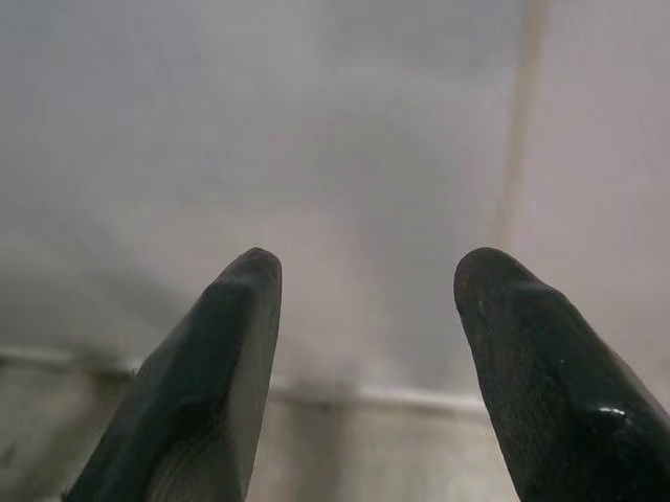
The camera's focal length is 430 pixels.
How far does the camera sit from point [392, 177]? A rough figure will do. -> 20 cm
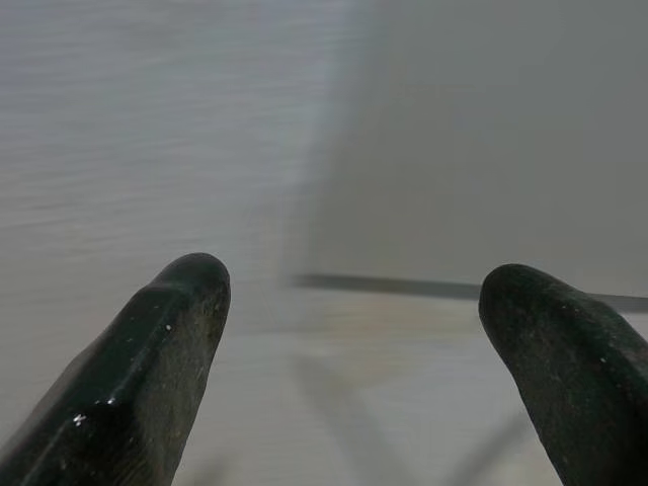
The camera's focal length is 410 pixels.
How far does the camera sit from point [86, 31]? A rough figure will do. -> 10 cm
